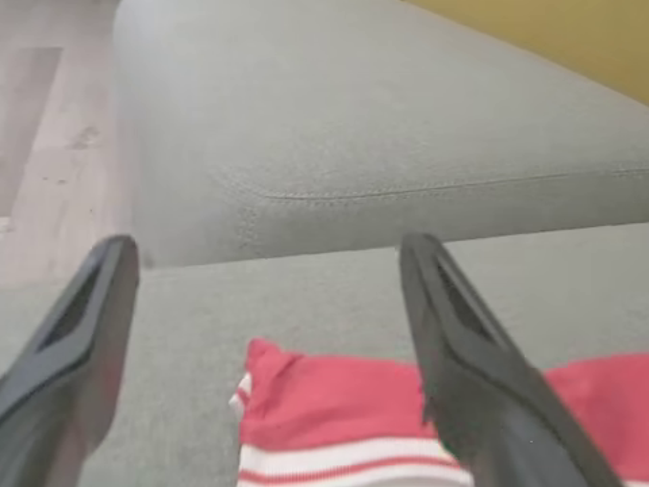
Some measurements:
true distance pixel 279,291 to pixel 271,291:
0.4 cm
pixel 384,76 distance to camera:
72.5 cm
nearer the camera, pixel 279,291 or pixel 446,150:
Pixel 279,291
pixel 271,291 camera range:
34.7 cm
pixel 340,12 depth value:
102.0 cm
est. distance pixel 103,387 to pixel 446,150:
54.7 cm
